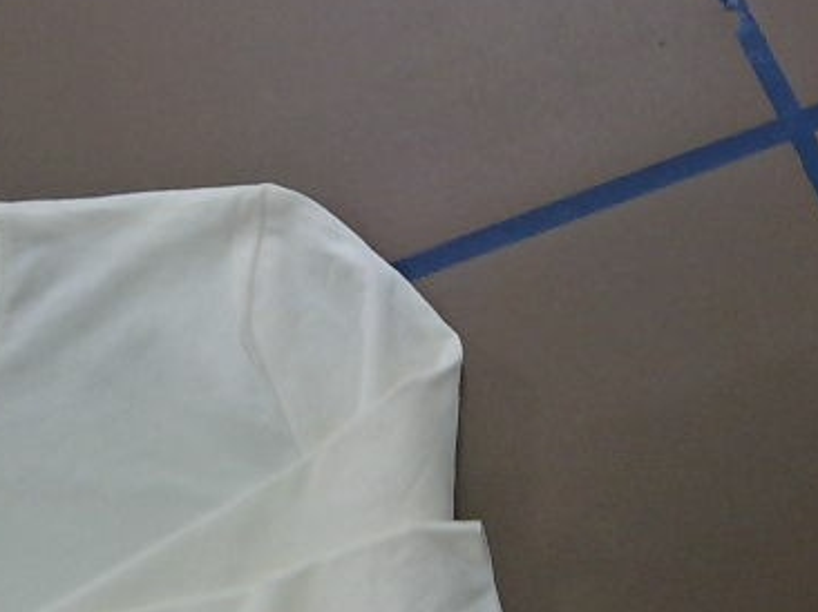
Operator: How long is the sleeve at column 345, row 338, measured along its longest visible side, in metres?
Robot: Approximately 0.100 m.
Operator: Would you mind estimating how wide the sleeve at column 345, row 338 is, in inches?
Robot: I'd say 2.5 in.
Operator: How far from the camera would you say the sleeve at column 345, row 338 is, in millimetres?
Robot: It's about 394 mm away.
